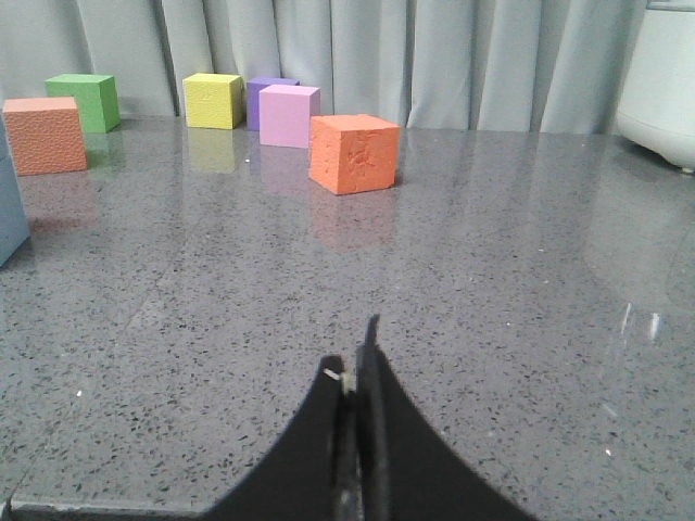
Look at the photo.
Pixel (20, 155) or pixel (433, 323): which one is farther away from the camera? Pixel (20, 155).
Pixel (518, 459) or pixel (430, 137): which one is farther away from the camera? Pixel (430, 137).
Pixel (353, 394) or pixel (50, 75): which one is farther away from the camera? Pixel (50, 75).
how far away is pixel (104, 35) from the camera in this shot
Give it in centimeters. 70.1 centimeters.
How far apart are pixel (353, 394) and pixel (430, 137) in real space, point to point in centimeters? 64.7 centimeters.
